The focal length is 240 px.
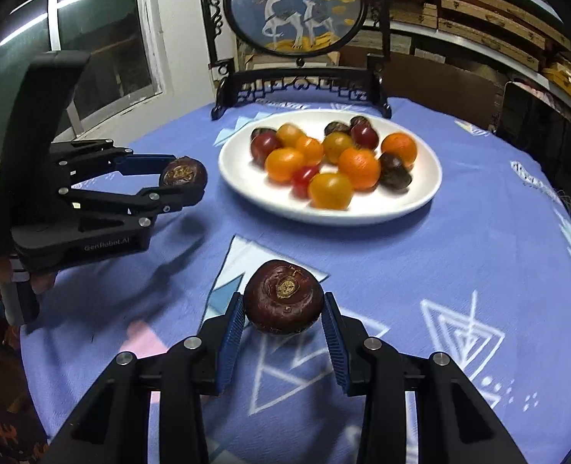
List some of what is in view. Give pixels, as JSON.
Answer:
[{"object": "window", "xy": [90, 54]}, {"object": "plate", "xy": [420, 192]}]

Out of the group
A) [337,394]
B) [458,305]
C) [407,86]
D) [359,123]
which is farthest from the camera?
[407,86]

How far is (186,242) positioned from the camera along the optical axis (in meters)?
0.20

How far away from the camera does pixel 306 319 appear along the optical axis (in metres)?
0.11

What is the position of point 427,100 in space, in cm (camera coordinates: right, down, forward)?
(66.6, -62.5, 84.0)

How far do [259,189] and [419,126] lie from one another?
0.37m

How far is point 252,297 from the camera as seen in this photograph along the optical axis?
0.370 feet

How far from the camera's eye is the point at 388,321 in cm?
14.1

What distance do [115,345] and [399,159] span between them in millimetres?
300

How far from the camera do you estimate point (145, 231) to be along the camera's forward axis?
11.1cm

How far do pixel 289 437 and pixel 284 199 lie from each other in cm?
19.4

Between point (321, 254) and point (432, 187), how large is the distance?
0.12 meters

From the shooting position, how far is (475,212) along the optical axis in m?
0.21

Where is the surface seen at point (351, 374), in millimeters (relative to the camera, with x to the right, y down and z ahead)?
(21, 46, 64)

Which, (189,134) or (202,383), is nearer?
(202,383)

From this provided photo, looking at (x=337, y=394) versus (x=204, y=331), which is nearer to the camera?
(x=204, y=331)

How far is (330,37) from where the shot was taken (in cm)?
37.0

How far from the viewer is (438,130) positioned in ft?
1.24
